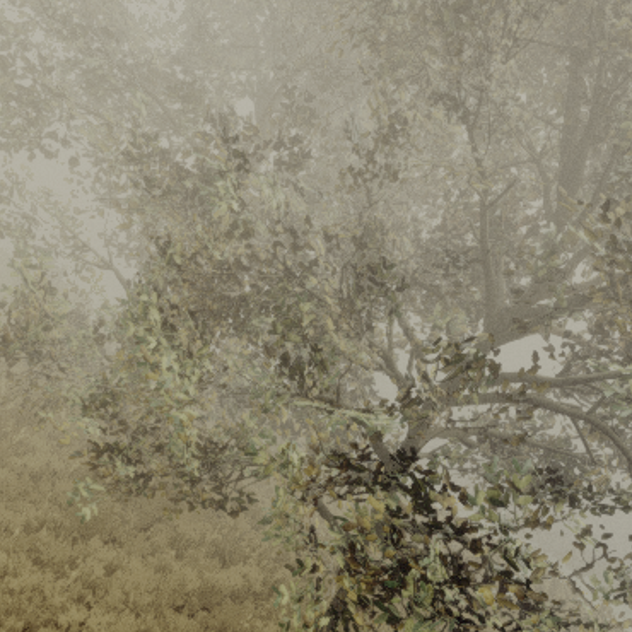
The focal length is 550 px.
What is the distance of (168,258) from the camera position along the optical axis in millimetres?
6464

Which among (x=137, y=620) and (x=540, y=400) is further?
(x=540, y=400)

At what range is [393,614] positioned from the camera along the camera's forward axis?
4.40m

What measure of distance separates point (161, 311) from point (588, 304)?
18.1ft

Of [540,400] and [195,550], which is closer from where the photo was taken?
[540,400]

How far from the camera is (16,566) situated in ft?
18.9

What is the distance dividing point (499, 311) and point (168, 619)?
648cm

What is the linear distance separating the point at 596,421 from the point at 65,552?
6.84 meters

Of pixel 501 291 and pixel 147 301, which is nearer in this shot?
pixel 147 301

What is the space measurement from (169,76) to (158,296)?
859 cm

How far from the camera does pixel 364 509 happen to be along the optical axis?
5.31 meters

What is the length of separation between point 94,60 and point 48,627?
10.4 metres

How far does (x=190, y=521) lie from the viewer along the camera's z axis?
9.39 meters

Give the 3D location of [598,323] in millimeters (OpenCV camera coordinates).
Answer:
(3578, 156, 7105)

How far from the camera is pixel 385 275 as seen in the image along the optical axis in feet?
20.3

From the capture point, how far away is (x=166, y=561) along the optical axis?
7934 mm

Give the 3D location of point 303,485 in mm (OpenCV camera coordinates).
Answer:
(-112, 1459, 4468)

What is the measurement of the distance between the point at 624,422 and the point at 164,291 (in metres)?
7.19

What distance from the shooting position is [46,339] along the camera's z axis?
27.6ft

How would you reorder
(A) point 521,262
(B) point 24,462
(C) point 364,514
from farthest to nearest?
1. (A) point 521,262
2. (B) point 24,462
3. (C) point 364,514

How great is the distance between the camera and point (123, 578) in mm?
6566

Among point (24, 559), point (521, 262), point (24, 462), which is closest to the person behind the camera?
point (24, 559)

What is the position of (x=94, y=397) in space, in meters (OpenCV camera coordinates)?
(-3.21, 1.22, 7.72)
